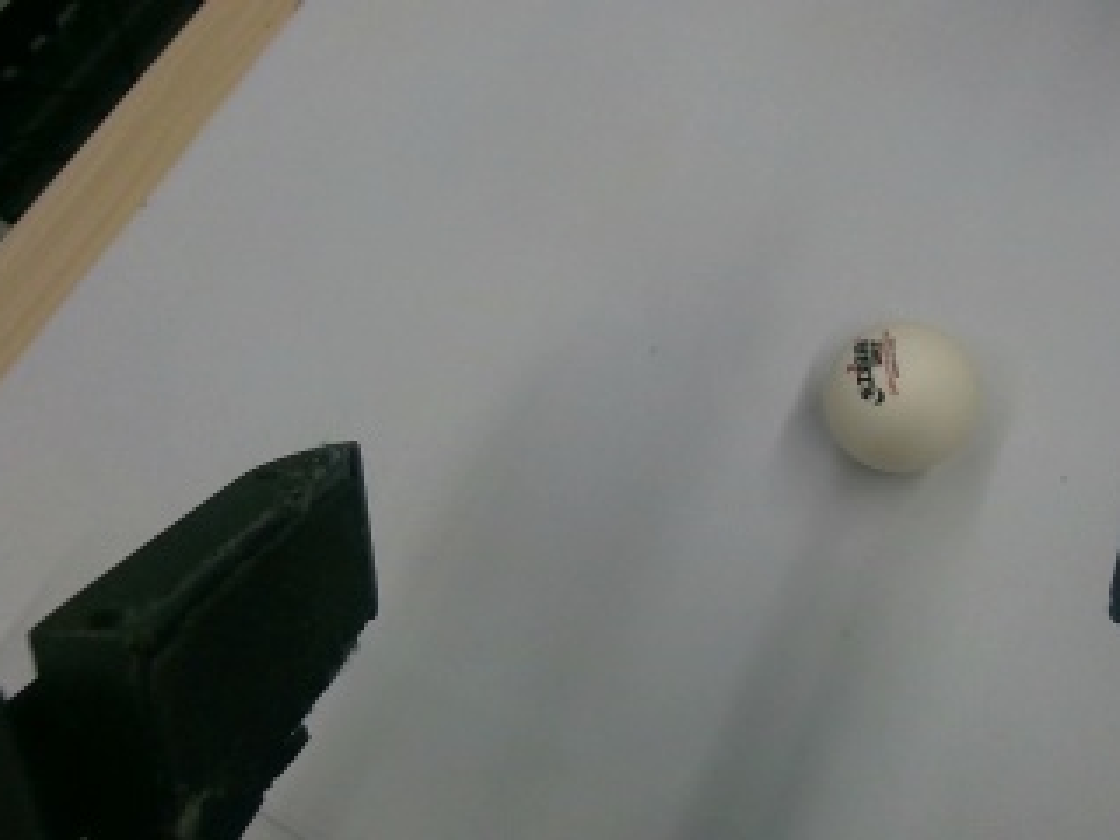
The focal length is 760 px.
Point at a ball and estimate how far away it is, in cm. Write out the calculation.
Pixel: (897, 400)
Edge pixels: (847, 455), (958, 343)
Size in the image = sqrt((958 - 847)^2 + (455 - 343)^2) = 158 px
True size ≈ 4.0 cm
Depth = focal length * true size / size in the image = 760 * 4.0 / 158 = 19.2 cm
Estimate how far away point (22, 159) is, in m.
1.415
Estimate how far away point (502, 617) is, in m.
0.226
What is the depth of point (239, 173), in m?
0.328
